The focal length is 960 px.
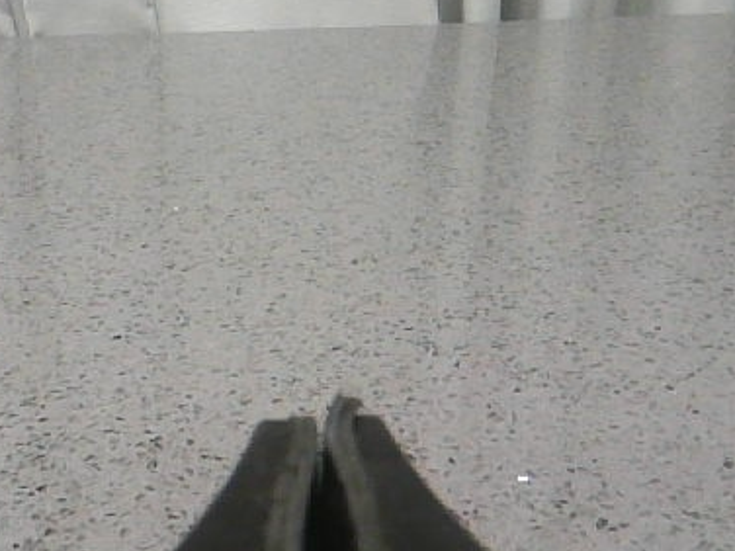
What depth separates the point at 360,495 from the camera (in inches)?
3.79

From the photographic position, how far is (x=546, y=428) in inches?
9.88

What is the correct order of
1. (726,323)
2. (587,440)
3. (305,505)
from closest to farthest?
(305,505) → (587,440) → (726,323)

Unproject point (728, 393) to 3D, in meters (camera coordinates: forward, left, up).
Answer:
(0.265, -0.097, -0.032)

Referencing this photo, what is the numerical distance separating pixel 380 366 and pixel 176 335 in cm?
6.5

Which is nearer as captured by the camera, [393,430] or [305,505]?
[305,505]

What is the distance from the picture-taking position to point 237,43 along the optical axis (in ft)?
2.06

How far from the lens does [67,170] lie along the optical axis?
1.383 ft

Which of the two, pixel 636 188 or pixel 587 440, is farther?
pixel 636 188

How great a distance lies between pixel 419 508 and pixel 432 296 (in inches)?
8.77

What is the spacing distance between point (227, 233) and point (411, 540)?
0.922 ft

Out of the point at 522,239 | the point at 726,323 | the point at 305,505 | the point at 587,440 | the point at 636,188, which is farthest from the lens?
the point at 636,188

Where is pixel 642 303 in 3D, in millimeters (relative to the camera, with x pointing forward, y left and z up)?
(311, -87, -9)

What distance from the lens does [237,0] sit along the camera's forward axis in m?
0.66

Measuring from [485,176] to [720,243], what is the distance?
0.10m

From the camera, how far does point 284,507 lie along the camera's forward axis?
9.4cm

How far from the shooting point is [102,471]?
234 mm

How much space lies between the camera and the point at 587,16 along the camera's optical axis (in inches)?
27.75

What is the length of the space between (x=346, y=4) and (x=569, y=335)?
0.43 metres

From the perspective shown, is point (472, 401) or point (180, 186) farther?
point (180, 186)

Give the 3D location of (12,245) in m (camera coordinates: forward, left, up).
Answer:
(0.351, 0.132, 0.011)

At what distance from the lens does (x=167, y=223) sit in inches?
14.51

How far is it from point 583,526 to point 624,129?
0.935 ft
